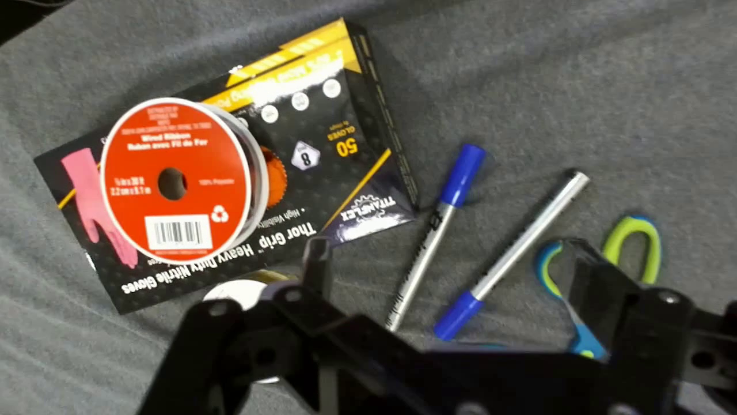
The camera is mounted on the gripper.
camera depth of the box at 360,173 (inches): 10.7
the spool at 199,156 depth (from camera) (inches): 9.7
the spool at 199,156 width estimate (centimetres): 10.1
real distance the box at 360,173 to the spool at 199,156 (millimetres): 97
